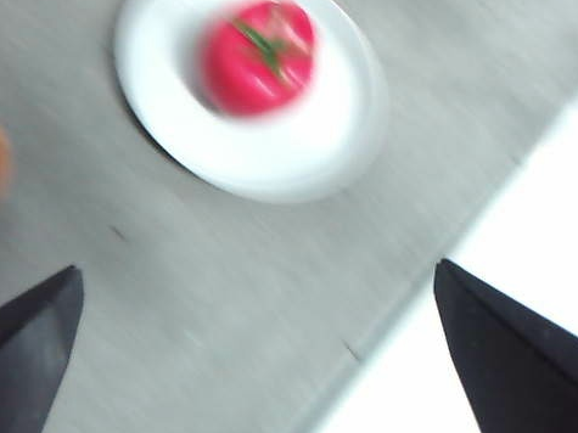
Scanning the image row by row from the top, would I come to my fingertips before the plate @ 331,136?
No
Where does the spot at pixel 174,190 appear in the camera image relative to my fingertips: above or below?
Above
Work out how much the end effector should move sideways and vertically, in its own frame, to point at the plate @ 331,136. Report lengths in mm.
Right by 49 millimeters, down by 61 millimeters
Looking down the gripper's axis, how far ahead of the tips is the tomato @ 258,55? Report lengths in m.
0.246 meters
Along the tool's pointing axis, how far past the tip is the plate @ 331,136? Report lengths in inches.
10.5 inches
